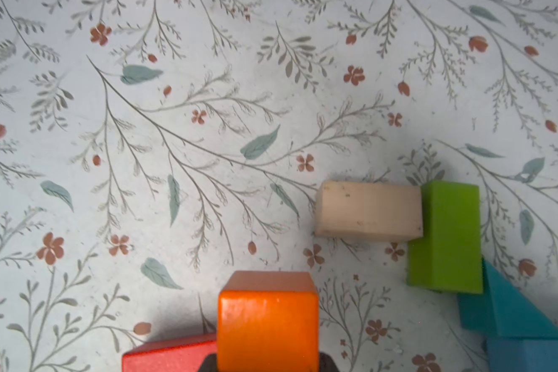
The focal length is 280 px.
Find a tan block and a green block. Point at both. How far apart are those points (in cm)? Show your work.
Tan block: pixel (363, 211), depth ≈ 16.7 cm
Green block: pixel (444, 254), depth ≈ 16.1 cm
Offset in the image plane ≈ 5.0 cm
Depth offset = 16.7 - 16.1 = 0.6 cm
Straight-line distance = sqrt(offset in the image plane^2 + depth offset^2) = sqrt(5.0^2 + 0.6^2) = 5.0 cm
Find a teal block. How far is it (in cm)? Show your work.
Pixel: (497, 312)
Opposite edges: (489, 336), (524, 297)
Size in pixels = sqrt((524 - 489)^2 + (336 - 297)^2) = 52 px
Physical size ≈ 2.8 cm
Depth = focal length * physical size / size in pixels = 280 * 2.8 / 52 = 15.1 cm
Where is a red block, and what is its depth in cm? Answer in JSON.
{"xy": [158, 367], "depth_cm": 14.9}
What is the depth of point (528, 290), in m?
0.186
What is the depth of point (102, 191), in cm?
20.0
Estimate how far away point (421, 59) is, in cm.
22.5
